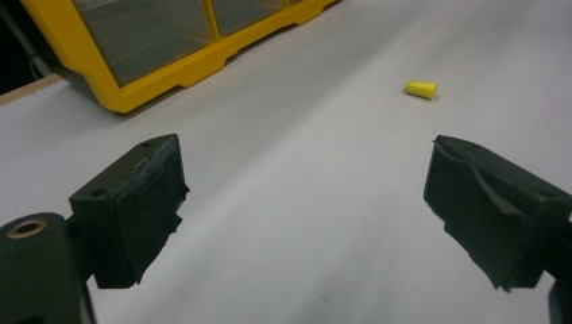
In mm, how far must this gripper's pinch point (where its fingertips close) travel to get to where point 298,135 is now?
123

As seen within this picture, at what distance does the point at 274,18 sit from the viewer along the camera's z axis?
1.195ft

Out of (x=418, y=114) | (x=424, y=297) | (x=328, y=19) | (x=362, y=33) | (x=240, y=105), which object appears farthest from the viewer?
(x=328, y=19)

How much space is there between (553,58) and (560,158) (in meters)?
0.15

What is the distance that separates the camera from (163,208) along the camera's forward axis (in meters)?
0.08

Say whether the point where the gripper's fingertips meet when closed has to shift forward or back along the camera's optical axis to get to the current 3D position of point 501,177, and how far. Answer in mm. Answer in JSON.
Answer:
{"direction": "back", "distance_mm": 39}

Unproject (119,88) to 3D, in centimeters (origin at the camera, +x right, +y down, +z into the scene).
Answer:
(-14.8, -6.6, 25.9)

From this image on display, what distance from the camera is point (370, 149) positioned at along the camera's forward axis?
21.1cm

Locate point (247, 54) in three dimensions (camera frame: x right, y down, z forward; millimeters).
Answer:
(-46, -128, 348)

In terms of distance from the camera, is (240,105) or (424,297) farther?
(240,105)

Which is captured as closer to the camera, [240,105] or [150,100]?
[240,105]

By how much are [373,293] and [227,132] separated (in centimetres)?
16.2

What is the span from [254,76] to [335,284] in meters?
0.23

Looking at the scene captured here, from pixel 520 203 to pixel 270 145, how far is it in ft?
0.57

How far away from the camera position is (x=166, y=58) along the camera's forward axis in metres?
0.28

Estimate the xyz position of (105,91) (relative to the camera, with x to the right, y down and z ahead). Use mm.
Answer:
(-151, -60, 244)

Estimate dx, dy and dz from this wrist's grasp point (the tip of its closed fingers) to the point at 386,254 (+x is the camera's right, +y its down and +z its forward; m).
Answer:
(0.047, 0.052, 0.043)

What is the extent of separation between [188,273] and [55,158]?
17.4 cm

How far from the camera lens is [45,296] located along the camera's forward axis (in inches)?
1.87

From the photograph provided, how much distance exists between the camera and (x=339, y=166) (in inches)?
7.91

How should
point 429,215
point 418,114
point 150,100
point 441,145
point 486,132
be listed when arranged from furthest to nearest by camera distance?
1. point 150,100
2. point 418,114
3. point 486,132
4. point 429,215
5. point 441,145

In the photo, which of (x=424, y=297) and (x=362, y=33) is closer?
(x=424, y=297)

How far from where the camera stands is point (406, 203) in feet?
0.57

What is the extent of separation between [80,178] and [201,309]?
15.0 centimetres

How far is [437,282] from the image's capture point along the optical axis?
0.451ft

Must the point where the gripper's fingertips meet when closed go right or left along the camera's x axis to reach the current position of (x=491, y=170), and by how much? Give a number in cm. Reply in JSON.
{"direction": "right", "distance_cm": 4.6}

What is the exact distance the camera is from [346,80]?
0.934 ft
